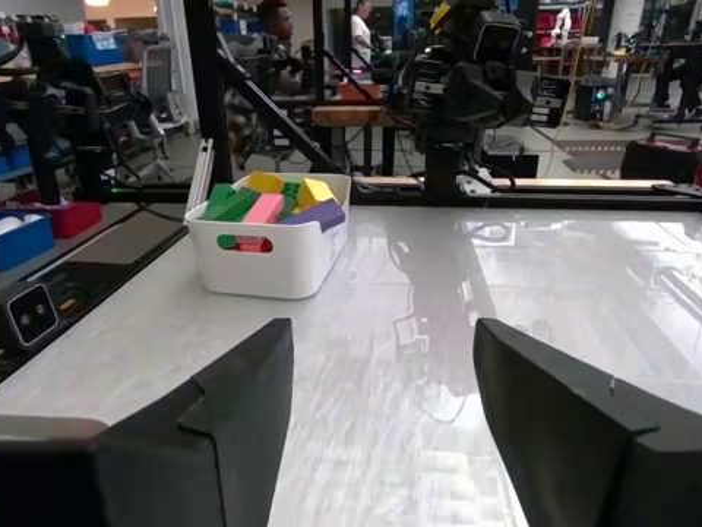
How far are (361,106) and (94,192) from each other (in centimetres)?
160.0

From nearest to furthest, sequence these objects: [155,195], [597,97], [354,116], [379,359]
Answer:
1. [379,359]
2. [155,195]
3. [354,116]
4. [597,97]

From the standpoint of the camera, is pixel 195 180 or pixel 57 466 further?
pixel 195 180

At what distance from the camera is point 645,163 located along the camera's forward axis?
3.090 metres

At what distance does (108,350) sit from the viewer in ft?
1.317

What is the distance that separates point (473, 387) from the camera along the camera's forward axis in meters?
0.354

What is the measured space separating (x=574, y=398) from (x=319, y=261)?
0.419 m

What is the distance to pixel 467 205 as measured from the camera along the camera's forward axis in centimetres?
74.7

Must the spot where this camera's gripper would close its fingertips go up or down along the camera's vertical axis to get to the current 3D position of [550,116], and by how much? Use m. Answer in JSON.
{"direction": "up", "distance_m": 0.189}

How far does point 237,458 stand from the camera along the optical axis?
0.215 ft

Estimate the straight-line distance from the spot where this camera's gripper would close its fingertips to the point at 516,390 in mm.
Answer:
33

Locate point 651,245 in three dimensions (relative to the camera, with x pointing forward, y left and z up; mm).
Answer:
(598, -366, 22)

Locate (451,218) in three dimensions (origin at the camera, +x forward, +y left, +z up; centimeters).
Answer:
(69.7, -14.3, 6.4)

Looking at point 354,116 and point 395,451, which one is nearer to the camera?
point 395,451

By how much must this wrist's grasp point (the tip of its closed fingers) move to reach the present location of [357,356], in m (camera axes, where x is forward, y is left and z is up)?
(0.280, 0.001, -0.056)

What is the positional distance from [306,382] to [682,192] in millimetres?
700

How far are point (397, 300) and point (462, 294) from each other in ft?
0.220

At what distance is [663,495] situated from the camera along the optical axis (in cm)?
5.5

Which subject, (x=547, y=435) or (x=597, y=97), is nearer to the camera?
(x=547, y=435)

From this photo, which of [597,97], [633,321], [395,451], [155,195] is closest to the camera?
[395,451]

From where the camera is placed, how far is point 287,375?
9.7cm

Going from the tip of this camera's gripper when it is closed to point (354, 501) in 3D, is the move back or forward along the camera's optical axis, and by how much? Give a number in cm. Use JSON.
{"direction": "forward", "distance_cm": 15.5}

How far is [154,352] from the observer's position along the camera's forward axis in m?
0.399

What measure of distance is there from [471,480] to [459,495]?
14mm

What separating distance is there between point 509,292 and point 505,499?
10.11 inches

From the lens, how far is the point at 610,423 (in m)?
0.064

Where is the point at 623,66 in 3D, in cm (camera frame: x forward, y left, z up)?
(434.4, -242.0, 175.0)
